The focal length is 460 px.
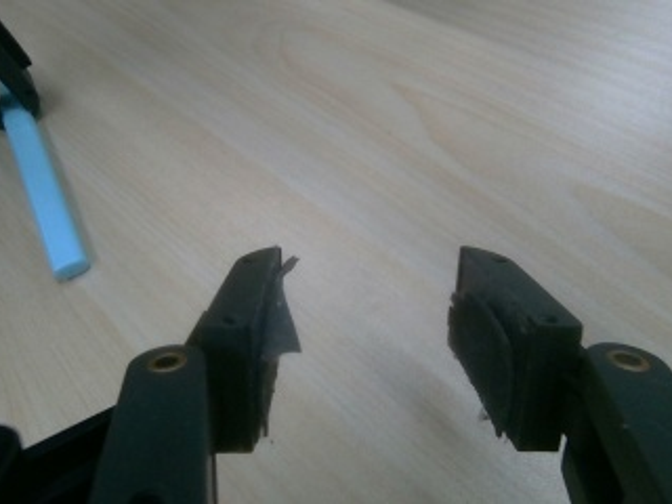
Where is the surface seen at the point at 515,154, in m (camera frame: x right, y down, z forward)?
(0.070, -0.038, 0.179)

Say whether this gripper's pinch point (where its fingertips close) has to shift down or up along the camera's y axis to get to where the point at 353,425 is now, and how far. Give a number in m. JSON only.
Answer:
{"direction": "down", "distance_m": 0.045}

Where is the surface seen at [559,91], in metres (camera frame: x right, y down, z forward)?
(0.094, -0.068, 0.193)

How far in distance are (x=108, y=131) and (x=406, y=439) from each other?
183mm

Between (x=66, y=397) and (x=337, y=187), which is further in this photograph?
(x=337, y=187)

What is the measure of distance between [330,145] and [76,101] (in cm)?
13.2

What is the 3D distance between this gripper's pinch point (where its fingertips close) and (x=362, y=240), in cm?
5.5

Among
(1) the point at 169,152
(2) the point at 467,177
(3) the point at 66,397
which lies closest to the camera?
(3) the point at 66,397

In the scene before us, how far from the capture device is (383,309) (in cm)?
15.2

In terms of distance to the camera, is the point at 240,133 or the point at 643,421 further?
the point at 240,133

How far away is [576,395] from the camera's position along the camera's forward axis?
0.229 ft

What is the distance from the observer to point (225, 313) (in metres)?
0.075

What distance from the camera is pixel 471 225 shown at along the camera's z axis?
16.5cm

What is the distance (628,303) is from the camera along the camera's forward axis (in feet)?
0.477

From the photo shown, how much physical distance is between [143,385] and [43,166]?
0.568 ft

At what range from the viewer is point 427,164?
0.180 m

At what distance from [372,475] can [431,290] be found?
0.197ft

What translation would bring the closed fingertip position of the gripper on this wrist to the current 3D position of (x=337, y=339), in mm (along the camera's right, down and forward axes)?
(-7, 22, 36)

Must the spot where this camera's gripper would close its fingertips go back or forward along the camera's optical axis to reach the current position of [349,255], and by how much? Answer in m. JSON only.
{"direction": "forward", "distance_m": 0.051}

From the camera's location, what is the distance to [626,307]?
5.69 inches

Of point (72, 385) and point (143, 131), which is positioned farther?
point (143, 131)

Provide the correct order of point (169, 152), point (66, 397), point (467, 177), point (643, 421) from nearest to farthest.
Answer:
1. point (643, 421)
2. point (66, 397)
3. point (467, 177)
4. point (169, 152)

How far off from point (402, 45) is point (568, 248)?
0.124 meters

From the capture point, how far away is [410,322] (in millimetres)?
149

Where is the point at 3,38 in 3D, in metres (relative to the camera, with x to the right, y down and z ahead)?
(-0.147, -0.094, 0.198)

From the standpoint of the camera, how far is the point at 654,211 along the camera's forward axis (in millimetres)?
161

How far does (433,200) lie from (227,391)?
0.121 meters
